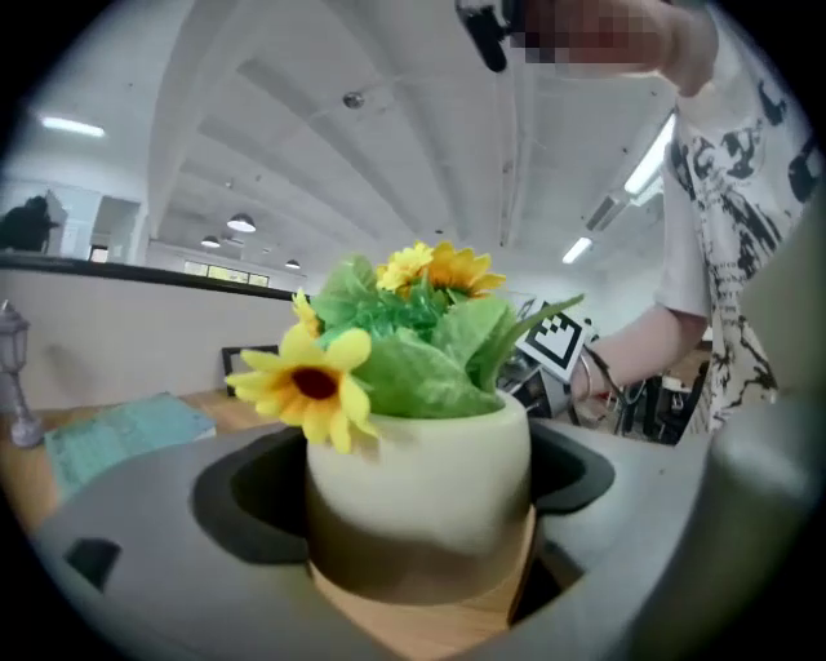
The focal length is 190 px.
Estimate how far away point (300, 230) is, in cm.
490.0
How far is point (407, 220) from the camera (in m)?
4.789
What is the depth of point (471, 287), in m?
0.097
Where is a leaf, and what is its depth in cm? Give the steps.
Location: (469, 322)
Edges: (451, 309), (487, 337)
Size in pixels = √((487 − 451)² + (337 − 309)²) = 46 px
True size ≈ 1.8 cm
Distance = focal length × true size / size in pixels = 190 × 1.8 / 46 = 7.4 cm
